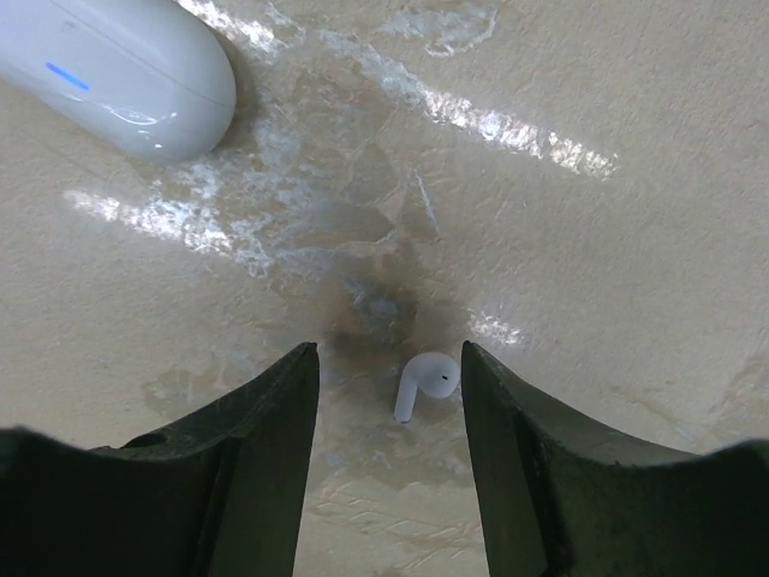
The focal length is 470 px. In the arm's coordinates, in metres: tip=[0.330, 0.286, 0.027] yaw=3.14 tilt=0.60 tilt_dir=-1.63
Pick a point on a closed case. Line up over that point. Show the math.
Closed case: pixel (121, 72)
Where the gripper would land: (388, 335)
Offset right in the picture ≈ -0.064 m
Offset up in the picture ≈ 0.079 m
Picture right, in the arm's axes = (cos(yaw), sin(yaw)) = (cos(3.14), sin(3.14)) = (-1.000, 0.002)
Picture up, in the arm's axes = (-sin(yaw), cos(yaw)) = (-0.002, -1.000)
Move = offset right × picture right + offset up × picture up = -0.064 × (-1.000, 0.002) + 0.079 × (-0.002, -1.000) = (0.064, -0.079) m
Target = tip + move = (0.330, 0.286) + (0.064, -0.079) = (0.394, 0.207) m
Distance to move = √(0.064² + (-0.079)²) = 0.102 m
Lined up already (within 0.02 m)? 0.102 ≥ 0.02, so no
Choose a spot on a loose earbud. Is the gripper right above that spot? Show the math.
Loose earbud: pixel (427, 382)
Where the gripper would land: (388, 335)
Offset right in the picture ≈ 0.014 m
Offset up in the picture ≈ -0.019 m
Picture right, in the arm's axes = (cos(yaw), sin(yaw)) = (cos(3.14), sin(3.14)) = (-1.000, 0.002)
Picture up, in the arm's axes = (-sin(yaw), cos(yaw)) = (-0.002, -1.000)
Move = offset right × picture right + offset up × picture up = 0.014 × (-1.000, 0.002) + (-0.019) × (-0.002, -1.000) = (-0.014, 0.019) m
Target = tip + move = (0.330, 0.286) + (-0.014, 0.019) = (0.316, 0.305) m
Distance to move = √((-0.014)² + 0.019²) = 0.024 m
Lined up (within 0.02 m)? 0.024 ≥ 0.02, so no
